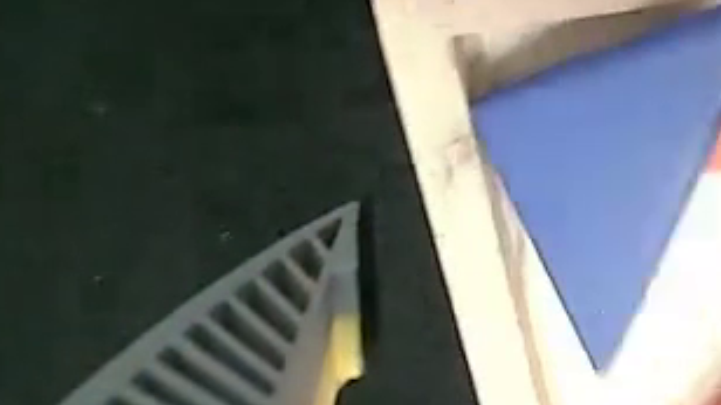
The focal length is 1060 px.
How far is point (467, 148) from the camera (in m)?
0.16
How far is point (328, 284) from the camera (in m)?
0.11
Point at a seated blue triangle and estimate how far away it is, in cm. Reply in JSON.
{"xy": [607, 146], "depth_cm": 15.2}
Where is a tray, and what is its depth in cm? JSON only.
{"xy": [429, 141], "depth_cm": 15.9}
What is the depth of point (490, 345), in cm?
17.1
